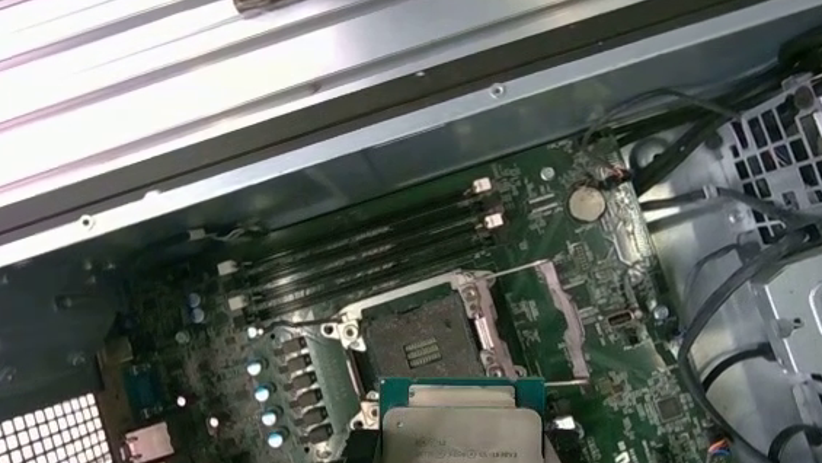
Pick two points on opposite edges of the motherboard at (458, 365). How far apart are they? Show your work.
Physical span ≈ 30.3 cm
Edge pixels: (127, 450), (674, 311)
Span in pixels = sqrt((674 - 127)^2 + (450 - 311)^2) = 564 px
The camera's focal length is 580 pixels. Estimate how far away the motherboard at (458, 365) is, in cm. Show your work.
Distance = focal length * physical span / span in pixels = 580 * 30.3 / 564 = 31.2 cm
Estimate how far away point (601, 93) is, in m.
0.244
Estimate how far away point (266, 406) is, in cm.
32.3
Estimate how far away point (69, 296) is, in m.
0.250
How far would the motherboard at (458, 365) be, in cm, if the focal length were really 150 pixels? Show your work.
Distance = focal length * physical span / span in pixels = 150 * 30.3 / 564 = 8.1 cm
